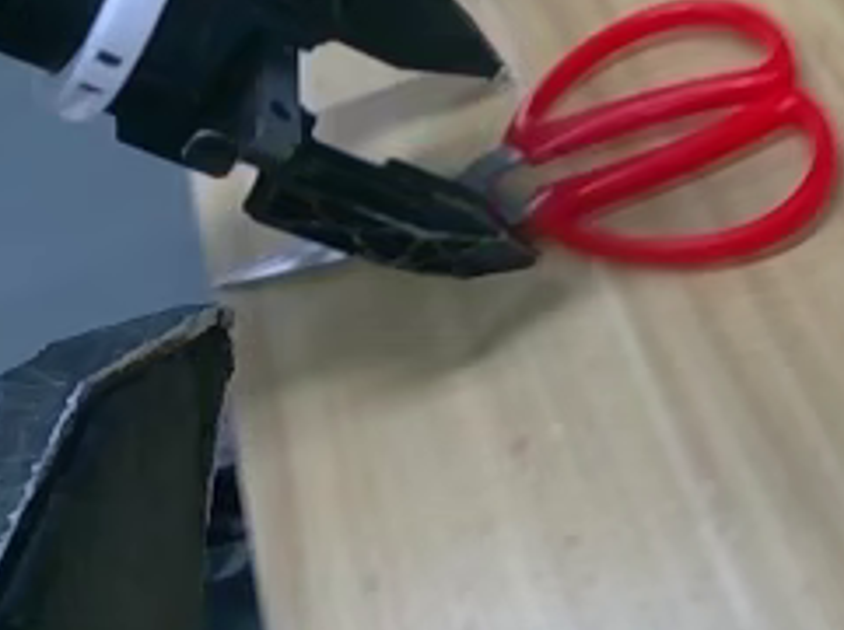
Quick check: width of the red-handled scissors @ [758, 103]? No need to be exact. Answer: 8 cm
